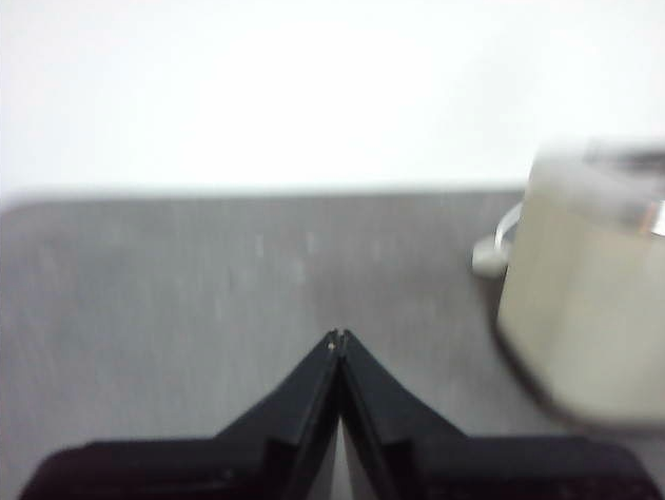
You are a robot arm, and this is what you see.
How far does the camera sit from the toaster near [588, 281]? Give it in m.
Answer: Somewhere near 0.297 metres.
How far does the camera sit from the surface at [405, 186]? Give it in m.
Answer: Somewhere near 0.779 metres.
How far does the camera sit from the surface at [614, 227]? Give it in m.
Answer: Somewhere near 0.272 metres.
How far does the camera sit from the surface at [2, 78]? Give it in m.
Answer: Somewhere near 0.640 metres.
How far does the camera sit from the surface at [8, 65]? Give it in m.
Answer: Somewhere near 0.634 metres.
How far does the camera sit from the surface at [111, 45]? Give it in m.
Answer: Somewhere near 0.636 metres.
